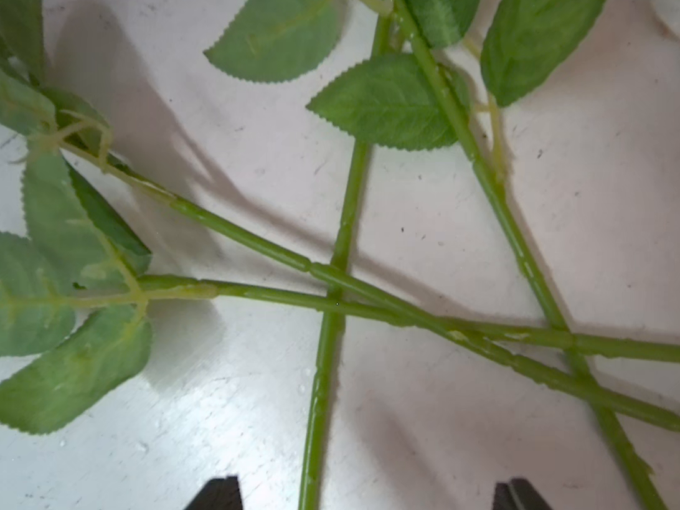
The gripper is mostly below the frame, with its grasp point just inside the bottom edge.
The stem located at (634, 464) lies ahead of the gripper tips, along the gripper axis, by 1.0in.
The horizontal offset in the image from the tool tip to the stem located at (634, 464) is 3.1in to the right.
